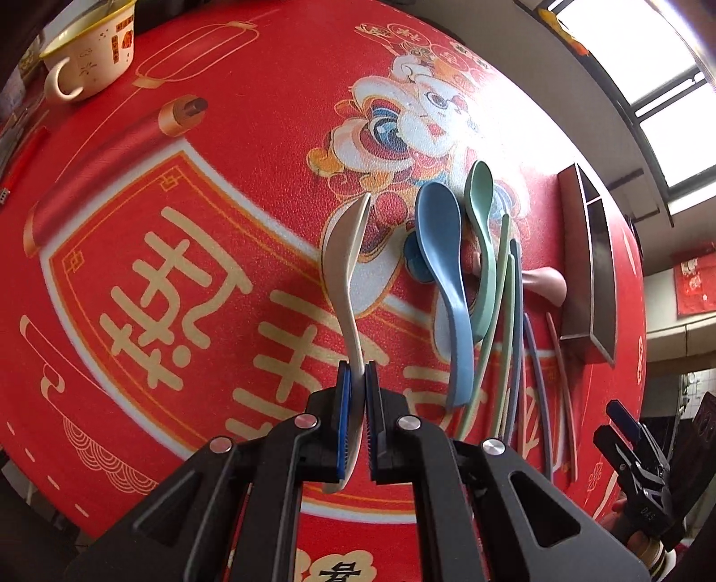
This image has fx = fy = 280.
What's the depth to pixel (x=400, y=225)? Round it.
about 18 cm

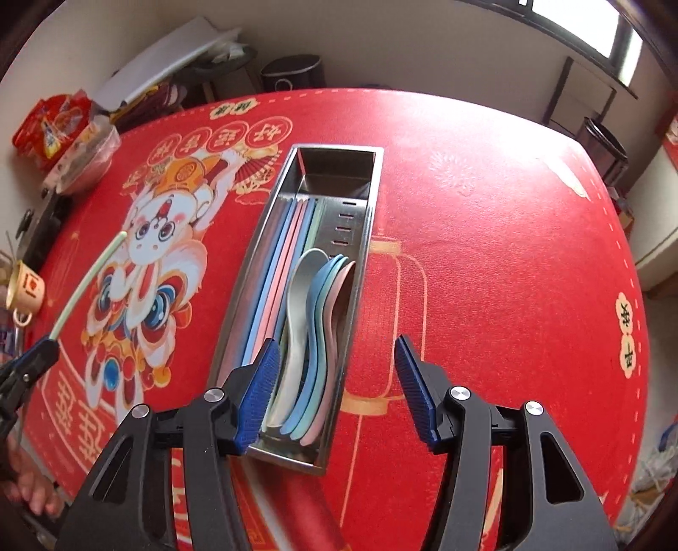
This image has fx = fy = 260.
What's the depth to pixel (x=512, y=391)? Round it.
about 17 cm

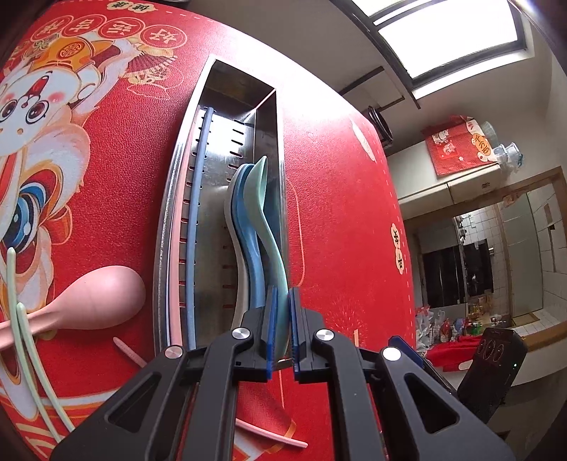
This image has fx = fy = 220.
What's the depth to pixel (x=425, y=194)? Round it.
about 140 cm

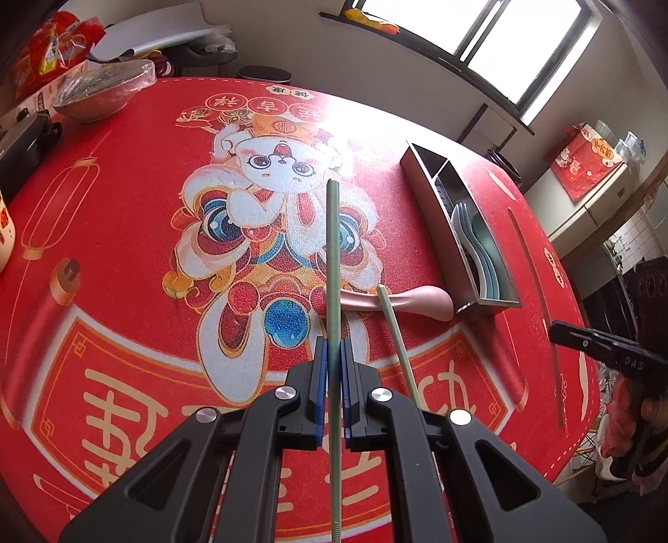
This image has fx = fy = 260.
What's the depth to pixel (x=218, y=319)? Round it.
about 17 cm

